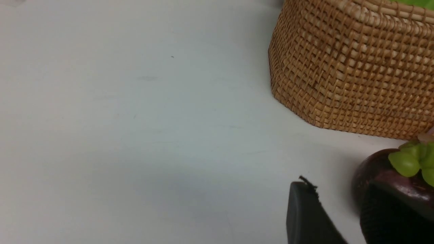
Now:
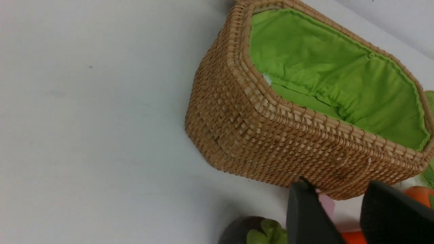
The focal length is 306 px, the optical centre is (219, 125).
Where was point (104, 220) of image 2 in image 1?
[217, 175]
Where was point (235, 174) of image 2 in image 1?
[340, 129]
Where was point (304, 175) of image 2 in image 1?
[424, 108]
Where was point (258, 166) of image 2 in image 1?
[368, 108]
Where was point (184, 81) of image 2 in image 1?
[259, 60]
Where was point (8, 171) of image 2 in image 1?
[116, 137]
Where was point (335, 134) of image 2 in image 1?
out of view
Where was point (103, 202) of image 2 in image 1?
[212, 159]
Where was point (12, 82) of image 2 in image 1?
[106, 72]
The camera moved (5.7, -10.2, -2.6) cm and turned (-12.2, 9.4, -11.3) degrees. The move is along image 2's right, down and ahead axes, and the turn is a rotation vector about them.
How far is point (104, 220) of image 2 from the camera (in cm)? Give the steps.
Match in image 1: (217, 175)
Lens distortion: small
Without the rotation = (217, 175) rotated by (12.2, -9.4, 11.3) degrees = (163, 104)
Shift in y = 104 - 220 = -116 px
Pixels from centre = 104 - 125 = -21 px
Depth = (focal length × move down - pixels from centre × move ahead) / shift = (306 × (-10.2) - (-21) × (-2.6)) / (-116) = (-3121.2 - 54.6) / (-116) = -3175.8 / (-116) = 27.4 cm
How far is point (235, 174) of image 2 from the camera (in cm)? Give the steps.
Match in image 1: (340, 129)
Lens distortion: small
Without the rotation = (340, 129) rotated by (12.2, -9.4, 11.3) degrees = (290, 83)
Shift in y = 83 - 174 = -91 px
Pixels from centre = 83 - 125 = -42 px
Depth = (focal length × move down - pixels from centre × move ahead) / shift = (306 × (-10.2) - (-42) × (-2.6)) / (-91) = (-3121.2 - 109.2) / (-91) = -3230.4 / (-91) = 35.5 cm
